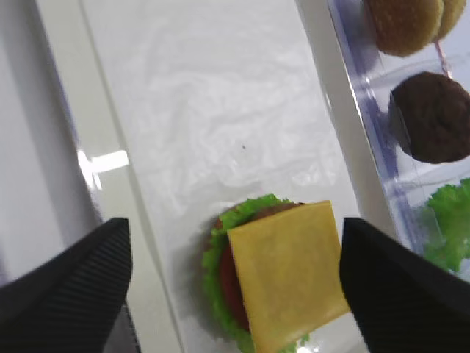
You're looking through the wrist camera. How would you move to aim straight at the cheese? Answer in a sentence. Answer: Translate 36 millimeters right and 82 millimeters down.
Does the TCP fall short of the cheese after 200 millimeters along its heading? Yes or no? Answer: no
